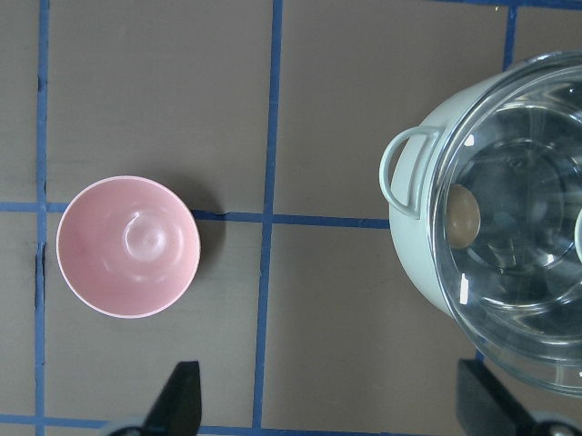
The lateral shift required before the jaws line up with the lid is 196 mm to the right.
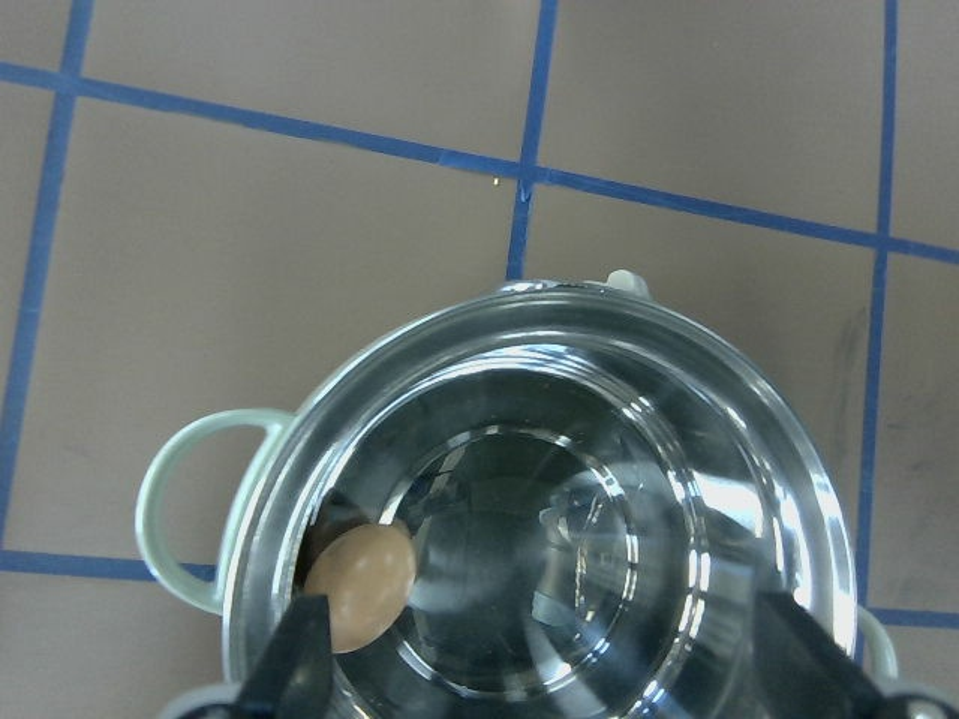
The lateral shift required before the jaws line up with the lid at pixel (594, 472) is 44 mm to the right.
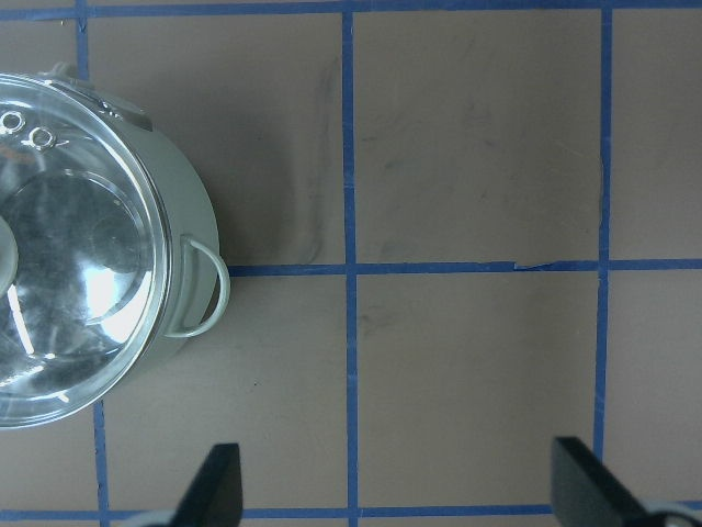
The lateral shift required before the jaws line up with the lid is 223 mm to the left.
